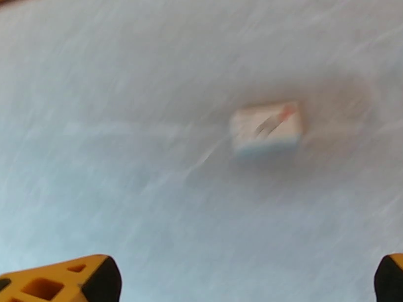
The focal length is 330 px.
<question>Is 10 centimetres more than the distance from the fingertips to the small white block located at (268, 127)? Answer in JSON.</question>
<answer>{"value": false}</answer>
